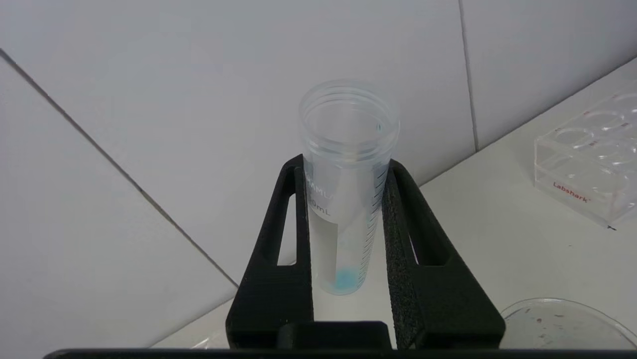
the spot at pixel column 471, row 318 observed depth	0.065 m
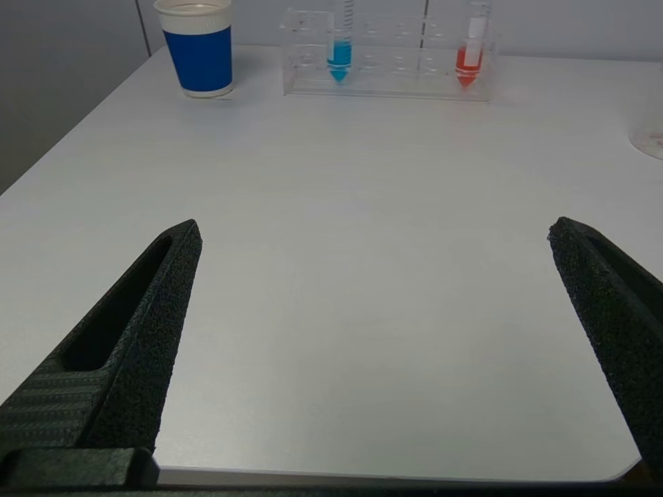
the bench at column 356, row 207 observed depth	0.357 m
